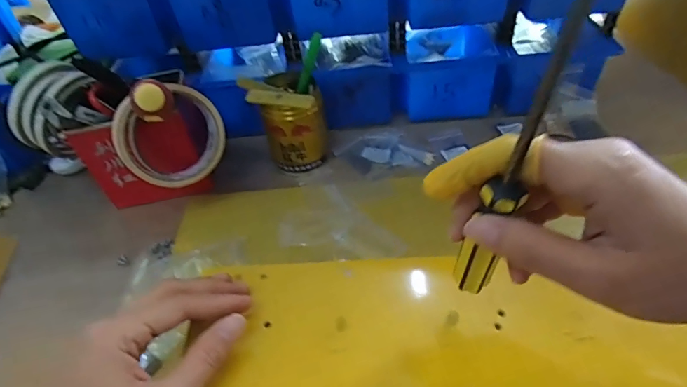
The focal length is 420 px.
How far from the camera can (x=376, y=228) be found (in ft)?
1.25

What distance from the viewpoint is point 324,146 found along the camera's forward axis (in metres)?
0.45

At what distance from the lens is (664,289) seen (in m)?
0.16

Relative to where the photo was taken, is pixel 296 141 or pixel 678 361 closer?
pixel 678 361

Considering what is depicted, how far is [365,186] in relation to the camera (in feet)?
1.38

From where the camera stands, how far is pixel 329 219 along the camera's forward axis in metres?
0.40

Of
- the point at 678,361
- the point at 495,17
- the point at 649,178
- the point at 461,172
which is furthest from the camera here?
the point at 495,17

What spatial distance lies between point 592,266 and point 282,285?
0.19 metres

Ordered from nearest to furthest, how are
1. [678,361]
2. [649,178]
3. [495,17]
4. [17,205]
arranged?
1. [649,178]
2. [678,361]
3. [495,17]
4. [17,205]

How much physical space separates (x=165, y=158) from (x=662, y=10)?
583 millimetres

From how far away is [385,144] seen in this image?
472mm

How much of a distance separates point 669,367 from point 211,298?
0.880ft

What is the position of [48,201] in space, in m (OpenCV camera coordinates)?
(-0.328, 0.009, 0.467)

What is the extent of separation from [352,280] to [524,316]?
0.367 feet

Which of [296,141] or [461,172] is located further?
[296,141]

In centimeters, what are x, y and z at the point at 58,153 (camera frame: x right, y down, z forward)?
(-29.2, -4.1, 43.2)

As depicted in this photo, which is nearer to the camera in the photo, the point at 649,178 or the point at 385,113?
the point at 649,178

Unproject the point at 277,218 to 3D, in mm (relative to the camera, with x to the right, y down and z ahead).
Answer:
(-64, 24, 407)

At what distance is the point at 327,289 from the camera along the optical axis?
285 mm

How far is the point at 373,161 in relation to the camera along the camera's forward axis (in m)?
0.45

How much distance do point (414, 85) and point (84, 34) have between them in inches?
13.57

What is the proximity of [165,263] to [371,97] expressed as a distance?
27.8 centimetres

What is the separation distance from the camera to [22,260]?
1.330 feet
